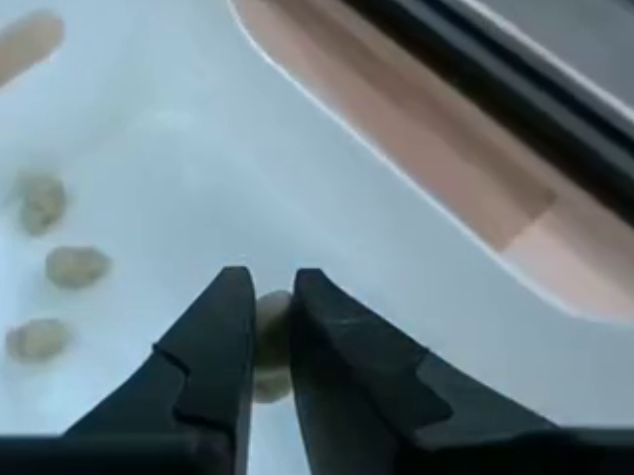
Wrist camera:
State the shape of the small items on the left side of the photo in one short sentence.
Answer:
They are mostly rounded, lumpy ovals.
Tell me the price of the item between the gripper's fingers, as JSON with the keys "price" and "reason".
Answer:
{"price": null, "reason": "The photo shows no price, so it can't be told from the picture."}
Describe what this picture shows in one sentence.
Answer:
A dark two-fingered gripper is closing around a small beige object over a smooth white surface, with a few other small beige objects lying to the left.
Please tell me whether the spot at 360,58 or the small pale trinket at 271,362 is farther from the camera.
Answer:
It's the spot at 360,58.
